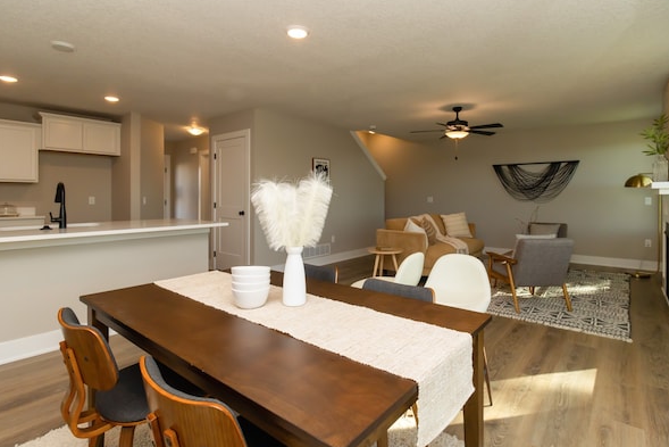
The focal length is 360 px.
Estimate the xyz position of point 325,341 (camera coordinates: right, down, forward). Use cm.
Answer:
(-3, 38, 116)

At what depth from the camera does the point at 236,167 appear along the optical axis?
17.4 ft

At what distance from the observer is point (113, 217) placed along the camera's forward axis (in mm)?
5645

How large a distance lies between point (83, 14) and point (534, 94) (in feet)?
14.9

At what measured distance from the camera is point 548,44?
112 inches

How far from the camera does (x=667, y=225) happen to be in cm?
400

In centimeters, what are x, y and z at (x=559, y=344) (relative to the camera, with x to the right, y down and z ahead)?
(180, 96, 284)

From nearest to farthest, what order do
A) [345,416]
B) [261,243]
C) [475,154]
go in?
[345,416], [261,243], [475,154]

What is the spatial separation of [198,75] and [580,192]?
6350mm

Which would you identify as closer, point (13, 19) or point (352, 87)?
point (13, 19)

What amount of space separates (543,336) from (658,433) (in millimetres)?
1241

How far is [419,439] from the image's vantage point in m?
0.91

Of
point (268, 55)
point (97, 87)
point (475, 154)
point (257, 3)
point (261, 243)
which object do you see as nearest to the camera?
point (257, 3)

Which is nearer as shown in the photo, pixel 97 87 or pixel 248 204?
pixel 97 87

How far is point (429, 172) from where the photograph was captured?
7864 millimetres

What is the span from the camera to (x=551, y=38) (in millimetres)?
2710

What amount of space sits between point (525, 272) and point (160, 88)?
4377mm

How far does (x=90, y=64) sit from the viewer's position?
3.30m

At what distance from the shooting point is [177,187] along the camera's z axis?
8498mm

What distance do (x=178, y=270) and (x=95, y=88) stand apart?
2329 millimetres

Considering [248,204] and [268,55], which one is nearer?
[268,55]

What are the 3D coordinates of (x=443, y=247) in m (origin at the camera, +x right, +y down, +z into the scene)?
(1.50, 0.33, 4.88)

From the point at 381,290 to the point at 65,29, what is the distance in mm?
2936
